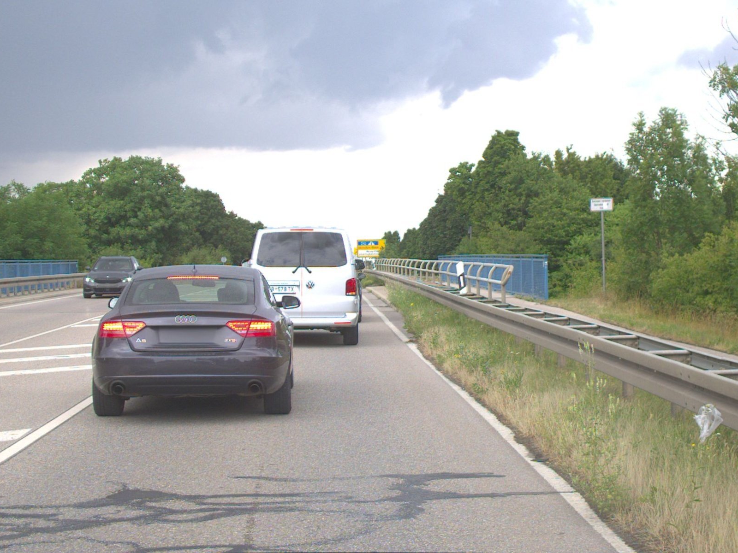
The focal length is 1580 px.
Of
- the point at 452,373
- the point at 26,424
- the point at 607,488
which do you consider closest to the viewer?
the point at 607,488

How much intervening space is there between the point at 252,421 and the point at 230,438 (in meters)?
1.25

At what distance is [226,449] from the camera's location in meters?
12.4

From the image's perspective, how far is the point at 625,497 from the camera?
8.86m

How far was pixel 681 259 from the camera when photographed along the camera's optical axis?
33.1 metres

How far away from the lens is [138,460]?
38.4ft

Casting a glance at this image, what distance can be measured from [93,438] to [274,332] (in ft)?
6.10

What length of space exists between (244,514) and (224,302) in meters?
4.75

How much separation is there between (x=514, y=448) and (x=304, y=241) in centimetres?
1345

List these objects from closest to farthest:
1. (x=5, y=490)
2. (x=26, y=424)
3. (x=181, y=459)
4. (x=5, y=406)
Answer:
(x=5, y=490) → (x=181, y=459) → (x=26, y=424) → (x=5, y=406)

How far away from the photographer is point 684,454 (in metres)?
10.00

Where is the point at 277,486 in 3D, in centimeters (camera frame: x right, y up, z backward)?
(-60, -137, -1036)

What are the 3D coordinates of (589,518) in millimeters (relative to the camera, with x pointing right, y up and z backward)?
(1279, -1398, -9193)

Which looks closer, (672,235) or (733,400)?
(733,400)

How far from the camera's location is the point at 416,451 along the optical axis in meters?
12.3

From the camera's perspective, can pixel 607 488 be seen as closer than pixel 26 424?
Yes

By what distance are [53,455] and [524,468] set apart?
359 centimetres

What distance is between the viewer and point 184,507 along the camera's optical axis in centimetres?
946

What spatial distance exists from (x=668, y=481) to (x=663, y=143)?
30.0 meters

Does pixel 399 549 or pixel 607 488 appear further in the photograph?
pixel 607 488

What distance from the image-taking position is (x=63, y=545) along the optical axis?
8.33m

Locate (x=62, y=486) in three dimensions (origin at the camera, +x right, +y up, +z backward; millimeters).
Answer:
(-2023, -1380, -10402)

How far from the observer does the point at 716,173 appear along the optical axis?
122 feet
